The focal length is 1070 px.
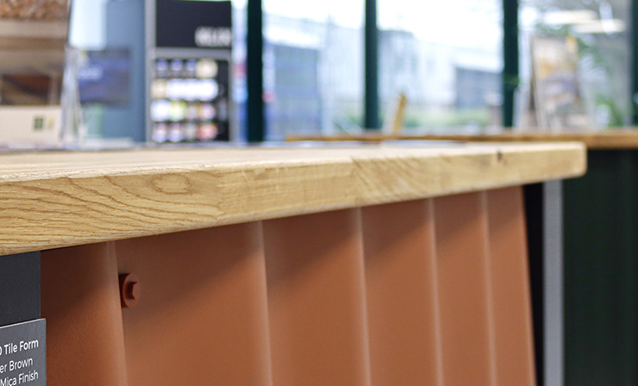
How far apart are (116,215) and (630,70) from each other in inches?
326

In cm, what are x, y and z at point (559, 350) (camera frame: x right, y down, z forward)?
(42, 28, 185)

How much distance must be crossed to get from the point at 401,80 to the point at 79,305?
335 inches

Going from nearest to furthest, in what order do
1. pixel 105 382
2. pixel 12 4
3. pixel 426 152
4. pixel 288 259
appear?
pixel 105 382 → pixel 288 259 → pixel 426 152 → pixel 12 4

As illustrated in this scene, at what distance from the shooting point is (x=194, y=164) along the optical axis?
725 mm

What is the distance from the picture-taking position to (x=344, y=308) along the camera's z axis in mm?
1015

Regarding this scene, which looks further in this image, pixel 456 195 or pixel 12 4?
pixel 12 4

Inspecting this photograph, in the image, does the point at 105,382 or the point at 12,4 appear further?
the point at 12,4

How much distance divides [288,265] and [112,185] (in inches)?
14.5

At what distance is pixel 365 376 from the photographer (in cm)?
103

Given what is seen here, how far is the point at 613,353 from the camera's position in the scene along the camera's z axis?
110 inches

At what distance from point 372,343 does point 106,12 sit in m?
8.06

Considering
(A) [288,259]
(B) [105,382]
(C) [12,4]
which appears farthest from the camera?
(C) [12,4]

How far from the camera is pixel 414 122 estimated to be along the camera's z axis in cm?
913

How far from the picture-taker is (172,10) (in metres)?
8.42

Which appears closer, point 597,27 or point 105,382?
point 105,382

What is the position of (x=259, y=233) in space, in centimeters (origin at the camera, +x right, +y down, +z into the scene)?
(-5, 3, 86)

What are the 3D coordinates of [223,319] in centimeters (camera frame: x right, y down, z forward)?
(-7, 10, 83)

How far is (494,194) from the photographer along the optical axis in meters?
1.56

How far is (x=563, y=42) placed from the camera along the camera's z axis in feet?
14.3

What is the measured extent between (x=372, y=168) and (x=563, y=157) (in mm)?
768

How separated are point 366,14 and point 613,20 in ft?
6.68

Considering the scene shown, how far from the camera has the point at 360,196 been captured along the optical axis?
3.19ft
